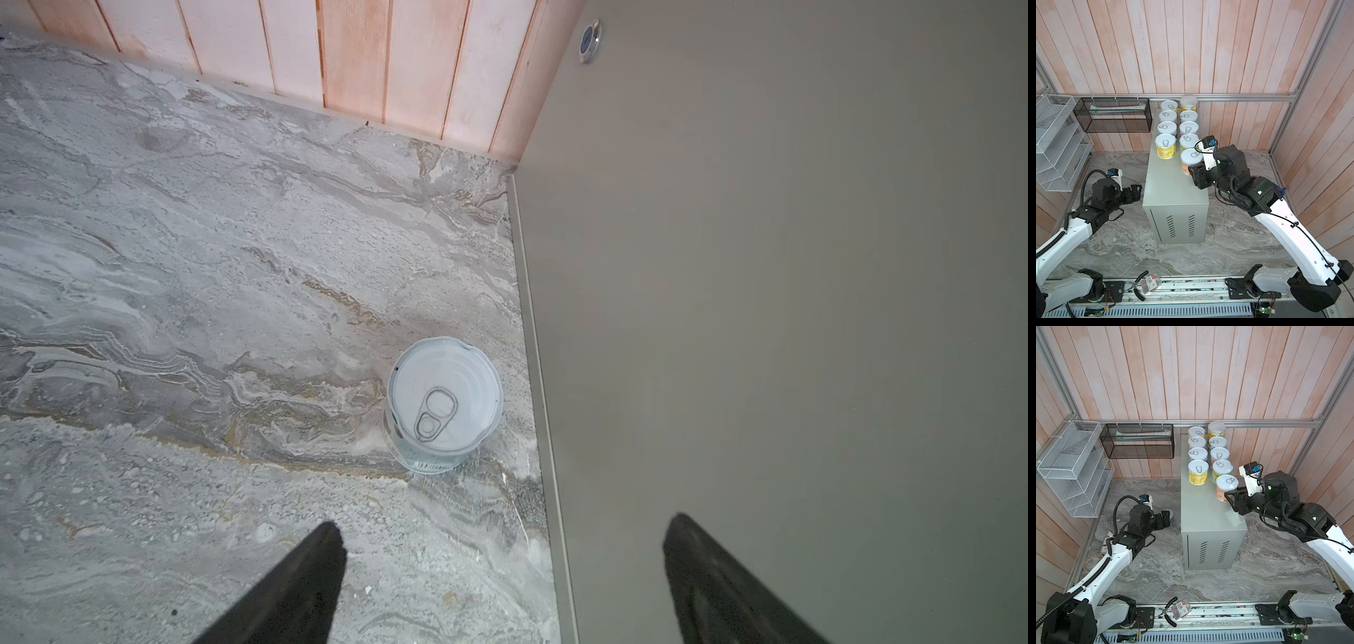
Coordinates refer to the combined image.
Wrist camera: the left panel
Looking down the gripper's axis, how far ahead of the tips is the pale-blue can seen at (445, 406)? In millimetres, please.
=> Around 123 mm
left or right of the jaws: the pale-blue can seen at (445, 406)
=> Left
